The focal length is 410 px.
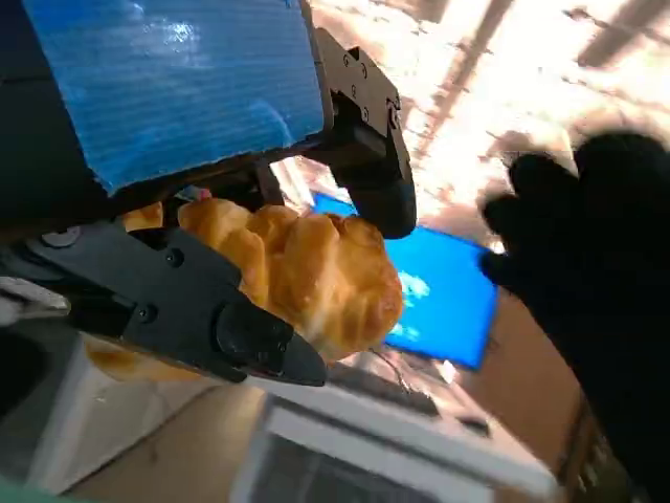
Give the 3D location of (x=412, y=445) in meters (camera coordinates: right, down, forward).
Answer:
(0.165, 0.400, 0.852)

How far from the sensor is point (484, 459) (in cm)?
84.2

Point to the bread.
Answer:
(303, 272)

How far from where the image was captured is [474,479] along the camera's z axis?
87.2 cm

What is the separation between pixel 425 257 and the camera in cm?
111.0

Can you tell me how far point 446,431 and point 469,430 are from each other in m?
0.106

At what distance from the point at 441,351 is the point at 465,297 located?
0.525 ft

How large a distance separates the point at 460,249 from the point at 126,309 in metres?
1.109

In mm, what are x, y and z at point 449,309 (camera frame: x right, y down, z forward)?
(312, 149, 1105)

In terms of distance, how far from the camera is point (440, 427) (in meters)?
0.900

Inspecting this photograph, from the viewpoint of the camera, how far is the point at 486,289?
111.1 centimetres

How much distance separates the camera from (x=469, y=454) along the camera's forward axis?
844mm

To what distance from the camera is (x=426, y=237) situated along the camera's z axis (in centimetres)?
111.5

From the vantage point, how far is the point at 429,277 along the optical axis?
43.58 inches

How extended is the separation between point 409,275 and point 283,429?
1.641 ft
